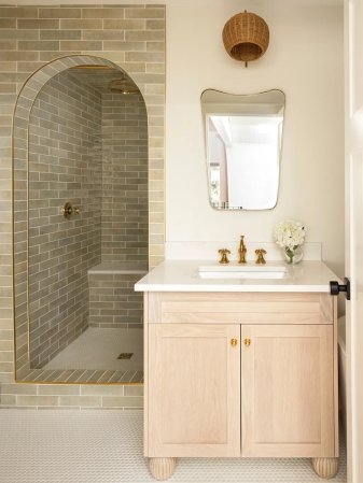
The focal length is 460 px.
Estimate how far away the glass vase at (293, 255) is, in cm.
273.8
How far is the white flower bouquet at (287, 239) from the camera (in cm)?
268.5
